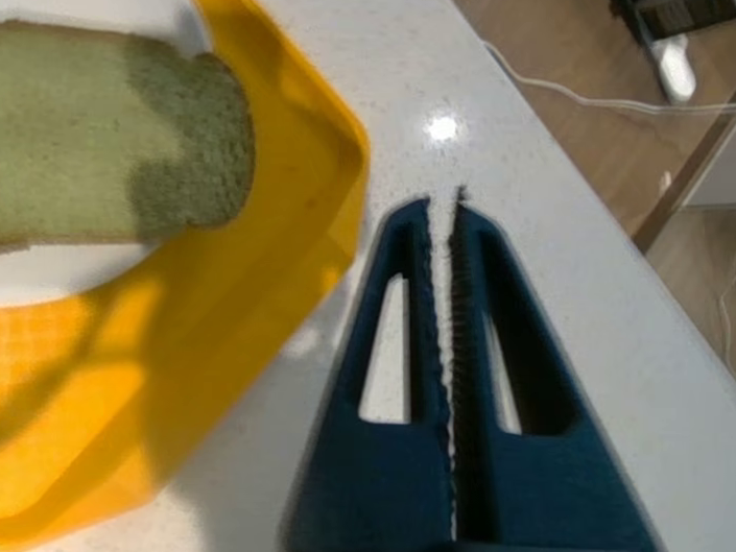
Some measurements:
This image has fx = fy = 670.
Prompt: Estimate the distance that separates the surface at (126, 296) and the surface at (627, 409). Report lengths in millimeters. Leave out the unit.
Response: 333

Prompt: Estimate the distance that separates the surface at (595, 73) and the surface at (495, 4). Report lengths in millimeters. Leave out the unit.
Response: 312

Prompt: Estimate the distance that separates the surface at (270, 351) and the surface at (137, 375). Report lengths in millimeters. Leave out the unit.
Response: 69

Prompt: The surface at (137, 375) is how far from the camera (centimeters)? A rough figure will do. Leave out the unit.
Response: 35

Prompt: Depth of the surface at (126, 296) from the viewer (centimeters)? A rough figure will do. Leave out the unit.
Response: 34

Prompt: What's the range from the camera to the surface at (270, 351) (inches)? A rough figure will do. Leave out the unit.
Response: 14

